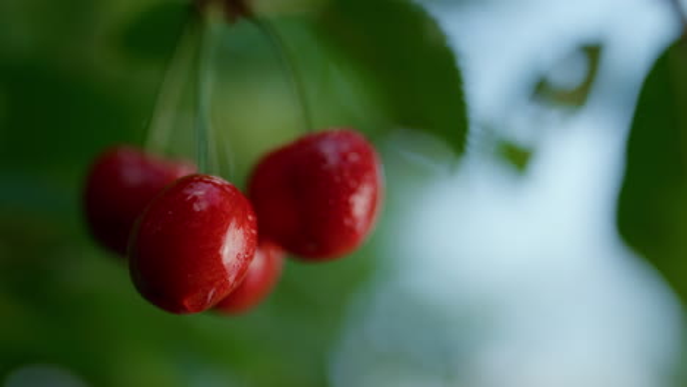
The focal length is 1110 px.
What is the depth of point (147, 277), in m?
0.165
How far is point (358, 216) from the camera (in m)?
0.190
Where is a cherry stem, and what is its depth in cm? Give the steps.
Position in the image: (203, 100)
Edges: (201, 172), (204, 24)
Span in the image = √((204 − 201)² + (172 − 24)²) = 148 px
Real span ≈ 2.5 cm
Depth = focal length × real span ÷ span in the image = 1110 × 2.5 ÷ 148 = 18.8 cm
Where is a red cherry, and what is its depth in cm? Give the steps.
Position in the image: (193, 245)
Edges: (154, 304), (231, 185)
Span in the image = √((231 − 154)² + (304 − 185)²) = 142 px
Real span ≈ 2.1 cm
Depth = focal length × real span ÷ span in the image = 1110 × 2.1 ÷ 142 = 16.4 cm
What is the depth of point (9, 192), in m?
0.255
